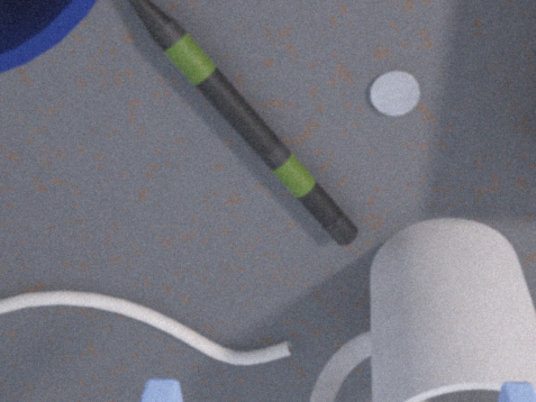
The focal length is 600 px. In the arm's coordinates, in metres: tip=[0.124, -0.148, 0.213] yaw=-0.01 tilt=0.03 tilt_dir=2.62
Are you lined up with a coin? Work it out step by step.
Coin: at (394, 92)
Spot straight below the gripper: (350, 96)
Gap right in the picture ~ 0.017 m
Gap up in the picture ~ 0.003 m
Picture right, in the arm's axes = (cos(yaw), sin(yaw)) = (cos(-0.01), sin(-0.01)) = (1.000, -0.010)
Picture up, in the arm's axes = (-sin(yaw), cos(yaw)) = (0.010, 1.000)
Move = gap right * picture right + gap up * picture up = 0.017 * (1.000, -0.010) + 0.003 * (0.010, 1.000) = (0.017, 0.003) m
Goal = tip + move = (0.124, -0.148) + (0.017, 0.003) = (0.141, -0.145) m
Length of the move = sqrt(0.017**2 + 0.003**2) = 0.017 m
Lined up (within 0.02 m)? 0.017 < 0.02, so yes
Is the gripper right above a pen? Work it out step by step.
Pen: at (239, 115)
Spot straight below the gripper: (350, 96)
Gap right in the picture ~ -0.040 m
Gap up in the picture ~ -0.003 m
Picture right, in the arm's axes = (cos(yaw), sin(yaw)) = (cos(-0.01), sin(-0.01)) = (1.000, -0.010)
Picture up, in the arm's axes = (-sin(yaw), cos(yaw)) = (0.010, 1.000)
Move = gap right * picture right + gap up * picture up = -0.040 * (1.000, -0.010) + (-0.003) * (0.010, 1.000) = (-0.040, -0.003) m
Goal = tip + move = (0.124, -0.148) + (-0.040, -0.003) = (0.084, -0.151) m
Length of the move = sqrt((-0.040)**2 + (-0.003)**2) = 0.040 m
Lined up (within 0.02 m)? 0.040 >= 0.02, so no
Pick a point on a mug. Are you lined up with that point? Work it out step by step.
Mug: at (446, 322)
Spot straight below the gripper: (350, 96)
Gap right in the picture ~ 0.036 m
Gap up in the picture ~ -0.058 m
Picture right, in the arm's axes = (cos(yaw), sin(yaw)) = (cos(-0.01), sin(-0.01)) = (1.000, -0.010)
Picture up, in the arm's axes = (-sin(yaw), cos(yaw)) = (0.010, 1.000)
Move = gap right * picture right + gap up * picture up = 0.036 * (1.000, -0.010) + (-0.058) * (0.010, 1.000) = (0.035, -0.058) m
Goal = tip + move = (0.124, -0.148) + (0.035, -0.058) = (0.159, -0.206) m
Length of the move = sqrt(0.035**2 + (-0.058)**2) = 0.068 m
Lined up (within 0.02 m)? 0.068 >= 0.02, so no
